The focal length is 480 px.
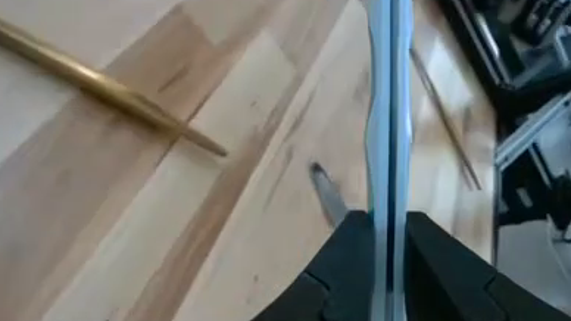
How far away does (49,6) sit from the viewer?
202mm

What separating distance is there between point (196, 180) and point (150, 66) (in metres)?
0.057

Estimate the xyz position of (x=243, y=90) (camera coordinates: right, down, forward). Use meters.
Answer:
(-0.023, -0.040, 0.276)

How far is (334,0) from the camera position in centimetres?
38.6

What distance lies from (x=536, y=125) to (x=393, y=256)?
0.629 meters

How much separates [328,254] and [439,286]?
0.066 feet

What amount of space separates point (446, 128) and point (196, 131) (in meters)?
0.346

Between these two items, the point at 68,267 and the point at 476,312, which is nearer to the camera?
the point at 476,312

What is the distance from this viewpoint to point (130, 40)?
0.744 feet

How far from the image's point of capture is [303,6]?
34.8cm

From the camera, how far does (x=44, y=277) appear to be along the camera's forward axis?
0.572 ft

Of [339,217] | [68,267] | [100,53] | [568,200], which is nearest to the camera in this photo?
[68,267]

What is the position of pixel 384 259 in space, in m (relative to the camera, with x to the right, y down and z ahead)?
(0.020, 0.019, 0.092)

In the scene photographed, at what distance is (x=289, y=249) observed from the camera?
0.270m

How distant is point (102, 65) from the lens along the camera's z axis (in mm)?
213

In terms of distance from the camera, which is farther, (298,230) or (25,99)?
(298,230)

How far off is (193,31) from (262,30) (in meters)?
0.059

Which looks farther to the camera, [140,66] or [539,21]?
[539,21]

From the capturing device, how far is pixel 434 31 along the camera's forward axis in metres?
0.564

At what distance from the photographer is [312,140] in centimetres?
31.3

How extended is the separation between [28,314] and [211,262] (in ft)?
0.256

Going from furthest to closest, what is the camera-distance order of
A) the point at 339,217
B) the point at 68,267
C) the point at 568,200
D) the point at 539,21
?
the point at 568,200 → the point at 339,217 → the point at 539,21 → the point at 68,267

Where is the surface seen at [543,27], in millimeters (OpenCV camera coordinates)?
(142, -74, 246)
